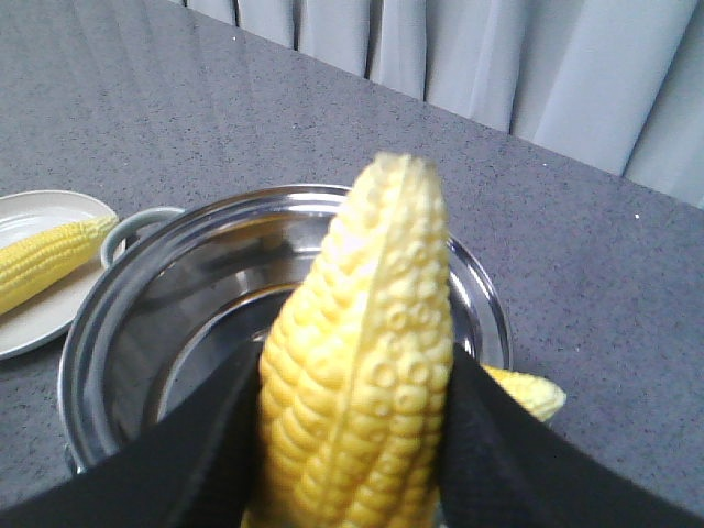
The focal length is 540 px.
Would you say the surface at (567, 428) lies more than 20 cm from where the camera is? Format: JSON
Answer:
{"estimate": true}
Depth order question: does the surface at (455, 448) come after the surface at (130, 487) going away from the camera? Format: JSON
Answer:
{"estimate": true}
distance from the surface at (130, 487) to the surface at (486, 182)? Measure in cm. Round it. Format: JSON
Answer:
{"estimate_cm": 56}
Can you tell me which is farther away, the surface at (486, 182) or the surface at (670, 394)? Format: JSON
Answer:
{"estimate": "surface at (486, 182)"}
What depth would a depth sensor at the camera report for the surface at (98, 102)? Measure in cm. Round it. Format: JSON
Answer:
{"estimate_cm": 70}
Looking at this photo, what's the depth of the surface at (656, 347)? Measure in cm. Round it. Format: JSON
Answer:
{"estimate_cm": 45}
Work out how far the surface at (98, 102) is from the surface at (567, 428). Measure in cm. Round it. Format: JSON
Answer:
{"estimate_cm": 65}
